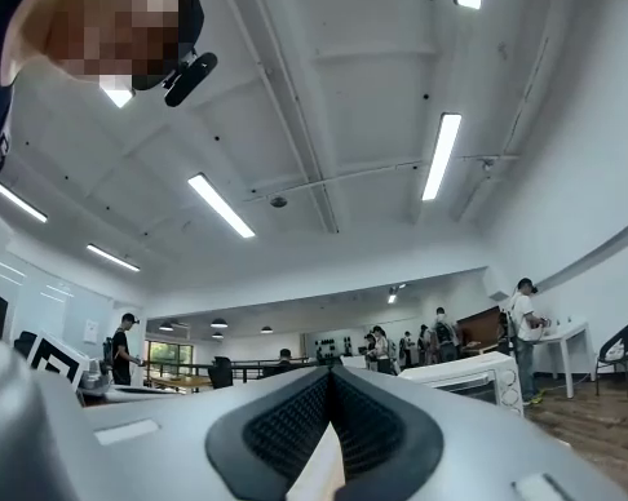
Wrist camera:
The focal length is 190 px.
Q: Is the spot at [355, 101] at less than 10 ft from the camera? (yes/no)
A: yes
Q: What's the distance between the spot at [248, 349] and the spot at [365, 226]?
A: 16.1 ft
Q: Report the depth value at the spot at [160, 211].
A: 10.5 ft
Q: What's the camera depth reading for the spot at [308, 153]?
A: 8.0 ft
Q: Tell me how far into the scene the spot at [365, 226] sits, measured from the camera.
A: 12.4 ft
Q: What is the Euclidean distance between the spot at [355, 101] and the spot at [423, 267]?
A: 9.1 ft
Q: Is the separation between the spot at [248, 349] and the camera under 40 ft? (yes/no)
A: yes
